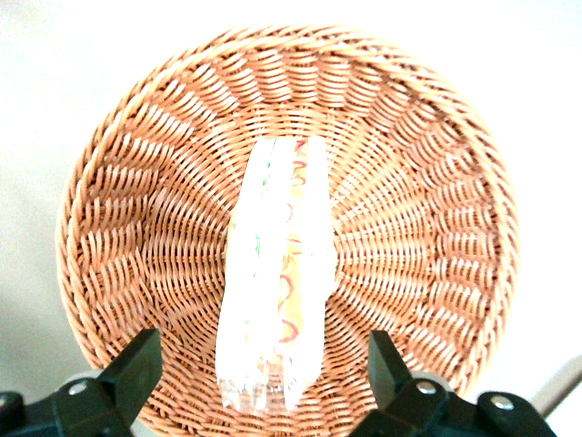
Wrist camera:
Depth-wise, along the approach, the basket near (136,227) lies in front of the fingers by one hundred three millimetres.
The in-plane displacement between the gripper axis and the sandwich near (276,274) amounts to four millimetres right and twenty-five millimetres up.
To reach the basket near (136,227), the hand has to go left.
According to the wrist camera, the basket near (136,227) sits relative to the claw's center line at thirty-three millimetres up.
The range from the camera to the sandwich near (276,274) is one hundred seventy-three millimetres.
